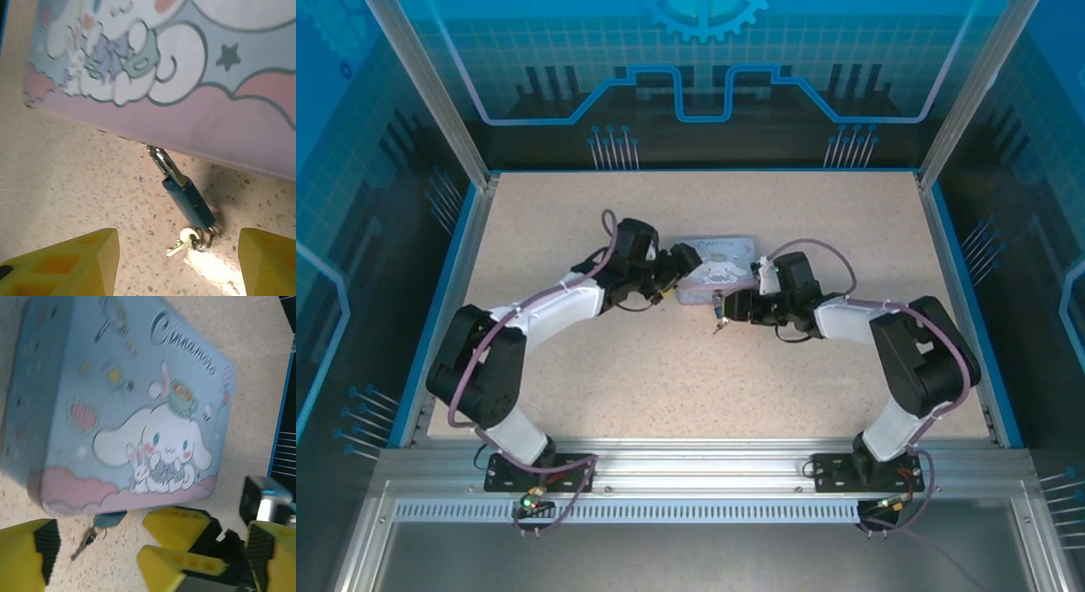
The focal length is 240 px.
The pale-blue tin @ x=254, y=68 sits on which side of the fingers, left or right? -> right
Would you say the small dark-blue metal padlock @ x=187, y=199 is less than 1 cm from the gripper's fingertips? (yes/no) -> no
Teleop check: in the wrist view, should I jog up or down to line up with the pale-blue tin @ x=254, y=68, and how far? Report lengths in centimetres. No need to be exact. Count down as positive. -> -7
